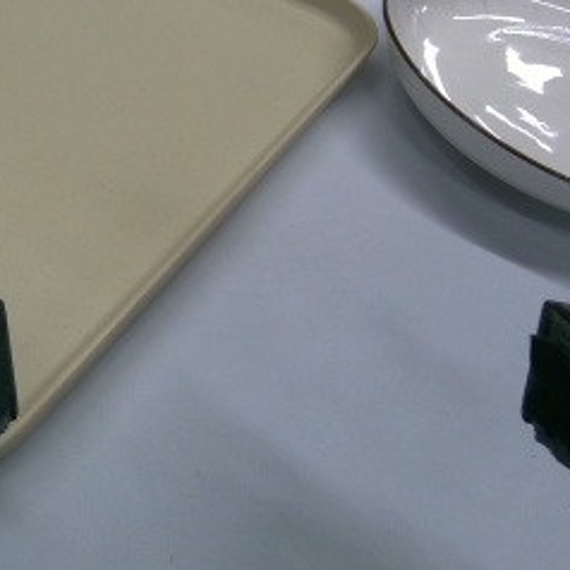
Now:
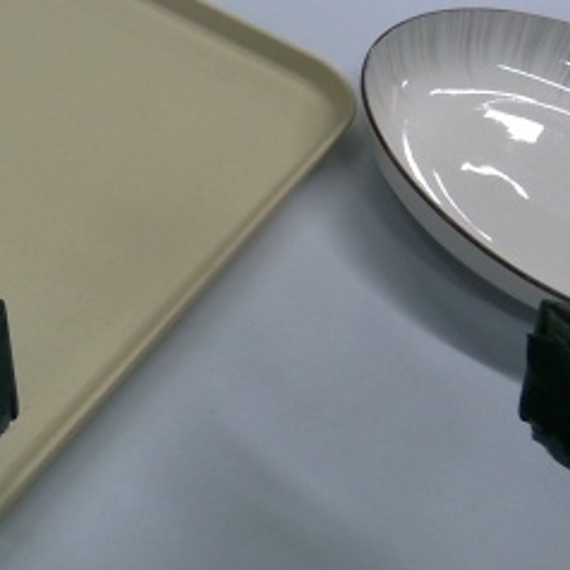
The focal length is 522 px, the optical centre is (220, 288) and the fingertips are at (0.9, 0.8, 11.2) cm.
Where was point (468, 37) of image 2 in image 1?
out of view
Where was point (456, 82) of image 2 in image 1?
[471, 9]
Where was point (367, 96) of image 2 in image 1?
[390, 20]
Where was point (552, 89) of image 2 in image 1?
[566, 16]
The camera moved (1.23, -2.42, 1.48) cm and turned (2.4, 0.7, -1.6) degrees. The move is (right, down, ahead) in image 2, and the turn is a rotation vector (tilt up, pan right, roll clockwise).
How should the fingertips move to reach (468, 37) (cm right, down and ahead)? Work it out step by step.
In image 1: out of view, so can't triangulate
Depth by eye ≈ 24.8 cm
Right of the camera ≈ 11.9 cm
Down from the camera ≈ -12.1 cm
Offset = (right, down, depth) − fingertips = (11.9, -12.1, 24.8) − (0.9, 0.8, 11.2) = (11.0, -12.9, 13.6) cm
Between the fingers? no
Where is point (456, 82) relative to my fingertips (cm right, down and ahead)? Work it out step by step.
In image 1: (471, 9)
Lens distortion: small
With the camera's turn undone = (471, 9) rotated by (-2.4, -0.7, 1.6) degrees = (465, 45)
Parallax in y = 45 − 82 = -37 px
Pixels from centre = 45 − 288 = -243 px
Depth = (focal length × move down − pixels from centre × move ahead) ÷ parallax = (522 × (-2.42) − (-243) × 1.48) ÷ (-37) = (-1263.24 − (-359.64)) ÷ (-37) = -903.6 ÷ (-37) = 24.4 cm
Right of the camera ≈ 11.1 cm
Down from the camera ≈ -9.7 cm
Offset = (right, down, depth) − fingertips = (11.1, -9.7, 24.4) − (0.9, 0.8, 11.2) = (10.2, -10.5, 13.2) cm
Between the fingers? no
